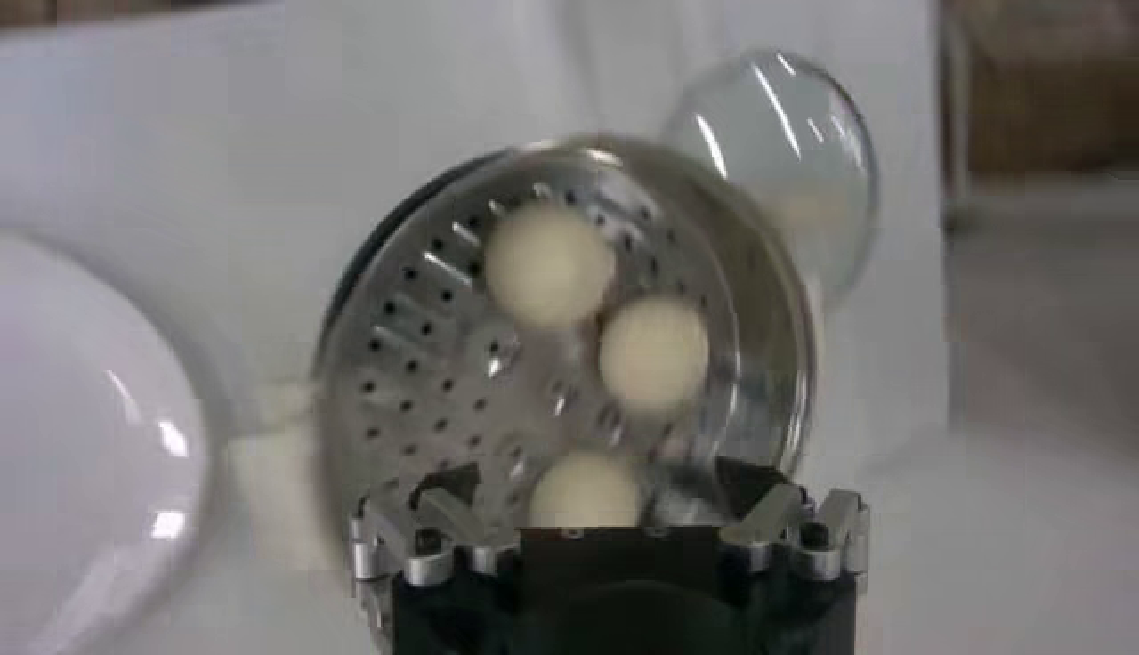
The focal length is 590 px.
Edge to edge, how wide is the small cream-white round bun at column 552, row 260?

Approximately 7.4 centimeters.

